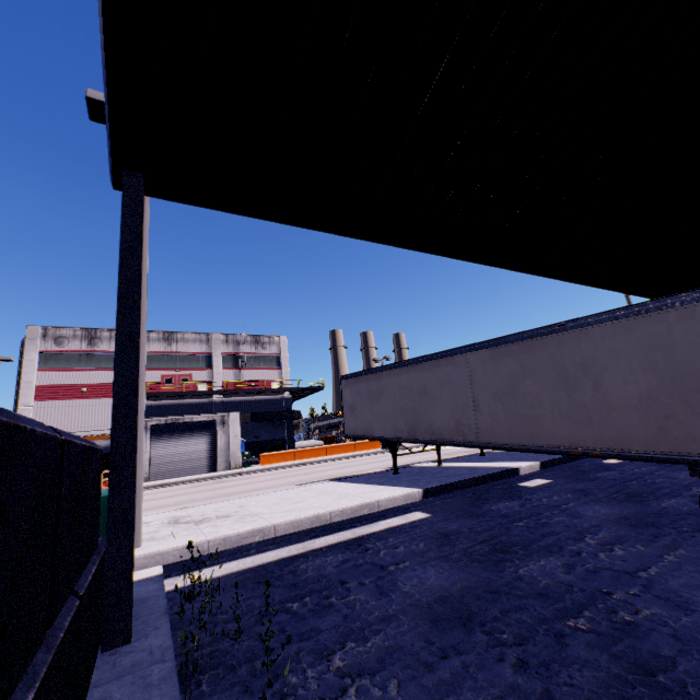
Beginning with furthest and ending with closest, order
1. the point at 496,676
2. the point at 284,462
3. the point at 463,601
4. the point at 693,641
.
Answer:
the point at 284,462 > the point at 463,601 > the point at 693,641 > the point at 496,676

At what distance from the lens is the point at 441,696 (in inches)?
122

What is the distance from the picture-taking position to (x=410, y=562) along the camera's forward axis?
19.3 feet

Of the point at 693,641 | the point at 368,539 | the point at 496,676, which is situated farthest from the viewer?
the point at 368,539

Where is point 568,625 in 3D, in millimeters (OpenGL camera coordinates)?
(2449, -3087, -3928)

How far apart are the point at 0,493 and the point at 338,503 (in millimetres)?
8100

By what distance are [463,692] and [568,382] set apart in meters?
6.19

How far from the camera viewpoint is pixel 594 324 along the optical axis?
7.07 meters

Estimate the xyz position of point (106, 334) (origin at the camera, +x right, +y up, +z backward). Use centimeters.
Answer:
(-2453, 160, -3528)

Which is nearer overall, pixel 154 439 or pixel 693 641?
pixel 693 641

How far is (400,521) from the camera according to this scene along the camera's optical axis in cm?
816

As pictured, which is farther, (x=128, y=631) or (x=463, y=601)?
(x=463, y=601)

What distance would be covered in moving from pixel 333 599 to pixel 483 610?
2.00 metres

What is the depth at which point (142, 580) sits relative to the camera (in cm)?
536

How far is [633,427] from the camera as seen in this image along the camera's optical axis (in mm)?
6473

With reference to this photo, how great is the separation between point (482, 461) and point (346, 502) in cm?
756

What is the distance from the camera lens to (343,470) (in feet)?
64.6

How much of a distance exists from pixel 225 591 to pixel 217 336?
37.7m

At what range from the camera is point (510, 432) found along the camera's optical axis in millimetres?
8680

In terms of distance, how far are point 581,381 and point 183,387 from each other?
124 feet

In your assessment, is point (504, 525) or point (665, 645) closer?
point (665, 645)

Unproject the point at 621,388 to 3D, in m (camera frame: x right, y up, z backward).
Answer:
(5.17, -0.74, -6.65)

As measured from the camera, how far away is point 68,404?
32312mm
